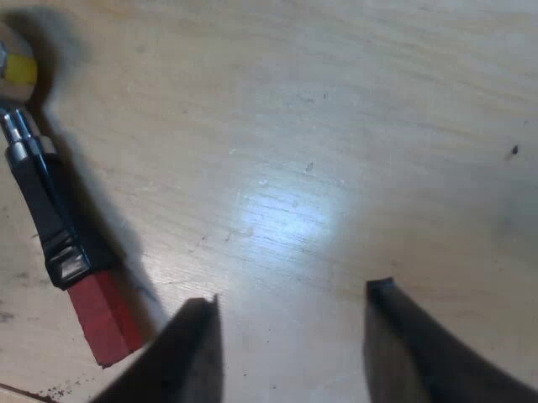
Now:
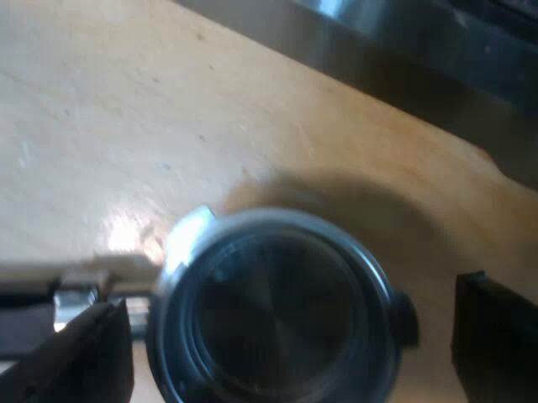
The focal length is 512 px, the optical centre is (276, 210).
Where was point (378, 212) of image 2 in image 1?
[30, 20]
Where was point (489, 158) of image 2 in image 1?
out of view
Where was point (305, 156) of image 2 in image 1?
out of view
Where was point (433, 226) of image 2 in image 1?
[56, 17]
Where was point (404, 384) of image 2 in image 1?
[67, 105]
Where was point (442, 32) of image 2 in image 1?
out of view
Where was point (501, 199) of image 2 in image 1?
out of view
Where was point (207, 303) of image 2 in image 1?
out of view
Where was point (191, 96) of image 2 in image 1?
out of view
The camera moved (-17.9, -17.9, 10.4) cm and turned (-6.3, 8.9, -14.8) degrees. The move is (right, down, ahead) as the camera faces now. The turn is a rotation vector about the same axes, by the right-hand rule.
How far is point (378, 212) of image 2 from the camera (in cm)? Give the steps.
Same point in image 1: (30, 20)
Lens distortion: small
Corrected for the turn = (30, 20) rotated by (6.3, -8.9, 14.8) degrees = (-19, -145)
Parallax in x = -19 - 378 = -397 px
Pixels from centre = -19 - 276 = -295 px
Depth = (focal length * move right - pixels from centre * move ahead) / parallax = (512 * (-17.9) - (-295) * 10.4) / (-397) = (-9164.8 - (-3068)) / (-397) = -6096.8 / (-397) = 15.4 cm
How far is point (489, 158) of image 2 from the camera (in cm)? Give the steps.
Same point in image 1: out of view, so can't triangulate
Estimated depth: about 15.2 cm
